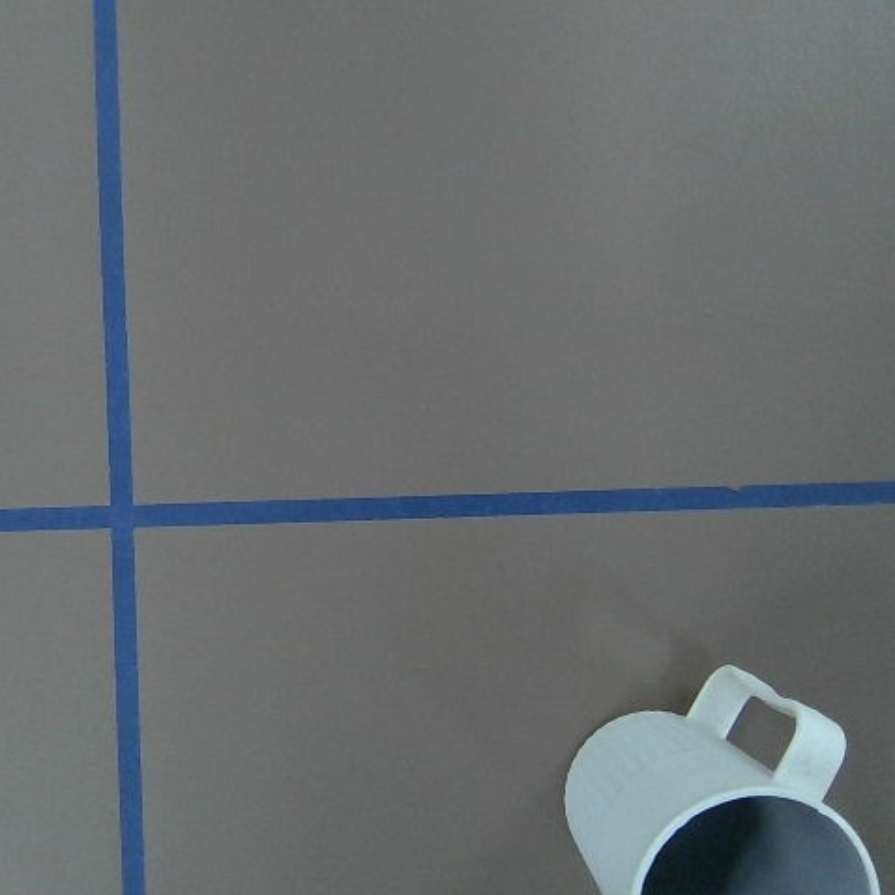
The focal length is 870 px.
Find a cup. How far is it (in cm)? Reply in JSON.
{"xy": [674, 815], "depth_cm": 28.9}
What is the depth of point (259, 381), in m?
0.38
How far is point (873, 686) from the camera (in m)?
0.38
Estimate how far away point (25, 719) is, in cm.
38.2
